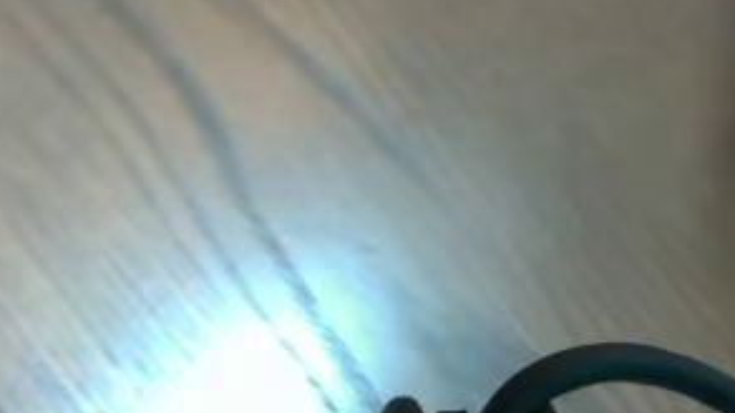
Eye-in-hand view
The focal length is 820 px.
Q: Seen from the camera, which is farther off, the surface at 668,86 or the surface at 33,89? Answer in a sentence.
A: I'd go with the surface at 33,89.
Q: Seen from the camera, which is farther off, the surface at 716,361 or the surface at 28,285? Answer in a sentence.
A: I'd go with the surface at 28,285.
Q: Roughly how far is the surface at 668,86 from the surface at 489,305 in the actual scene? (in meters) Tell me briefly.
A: About 0.112 m apart.
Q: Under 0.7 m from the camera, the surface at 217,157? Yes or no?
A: yes
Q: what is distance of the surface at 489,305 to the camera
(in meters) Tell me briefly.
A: Somewhere near 0.324 m.
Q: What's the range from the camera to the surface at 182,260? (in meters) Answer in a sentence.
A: It's about 0.348 m away.
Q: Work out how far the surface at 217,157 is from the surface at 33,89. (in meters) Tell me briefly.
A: Estimated: 0.085 m.
